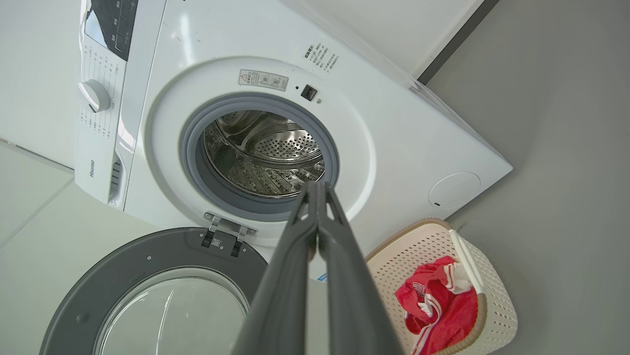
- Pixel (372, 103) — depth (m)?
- 0.418 m.
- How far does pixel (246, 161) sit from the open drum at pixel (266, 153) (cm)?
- 8.0 cm.
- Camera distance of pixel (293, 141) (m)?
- 0.908 m.
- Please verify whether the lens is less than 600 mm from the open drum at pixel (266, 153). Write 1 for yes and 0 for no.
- 0
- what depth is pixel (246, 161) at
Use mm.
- 899 mm.
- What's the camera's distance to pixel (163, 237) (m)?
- 0.544 m.
